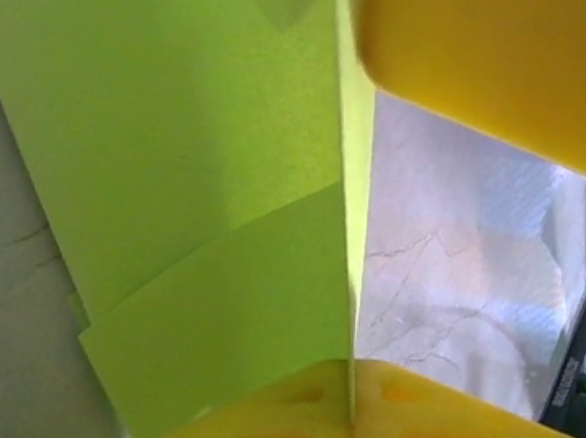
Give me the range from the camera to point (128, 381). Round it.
10 cm.
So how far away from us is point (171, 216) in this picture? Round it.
9 cm.
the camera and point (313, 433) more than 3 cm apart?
Yes.
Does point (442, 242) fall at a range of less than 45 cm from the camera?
Yes.
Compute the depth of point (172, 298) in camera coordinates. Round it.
10 cm.
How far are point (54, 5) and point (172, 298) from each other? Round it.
4 cm.
